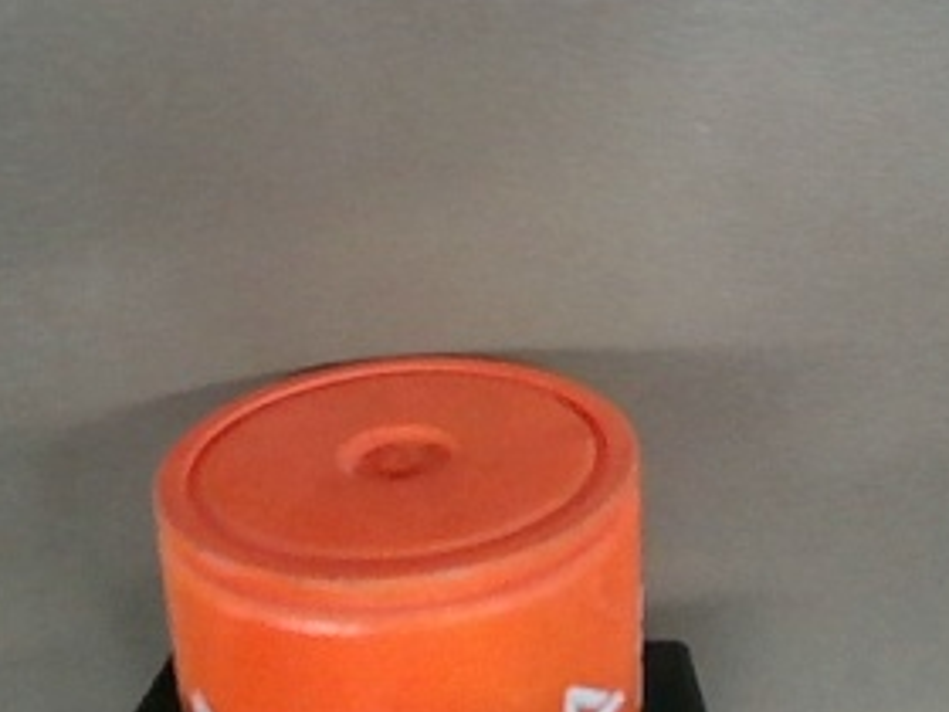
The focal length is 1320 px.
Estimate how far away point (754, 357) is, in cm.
15.2
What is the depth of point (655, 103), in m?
0.142
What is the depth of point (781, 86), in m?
0.143
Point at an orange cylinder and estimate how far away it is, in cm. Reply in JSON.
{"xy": [394, 537], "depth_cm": 11.6}
